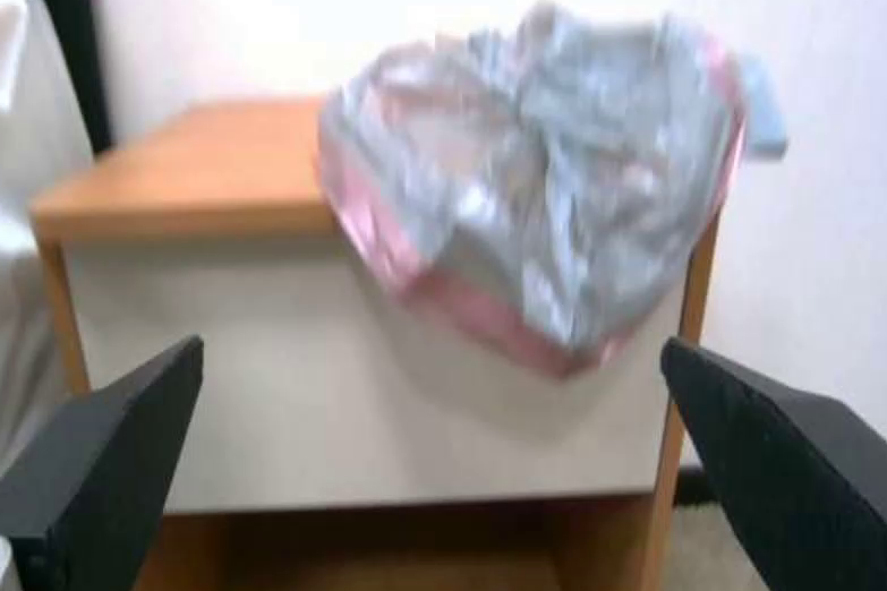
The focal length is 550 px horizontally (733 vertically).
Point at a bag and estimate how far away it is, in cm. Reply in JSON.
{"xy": [539, 176], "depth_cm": 26.1}
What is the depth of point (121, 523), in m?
0.091
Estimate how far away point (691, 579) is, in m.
0.685
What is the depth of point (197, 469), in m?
0.359
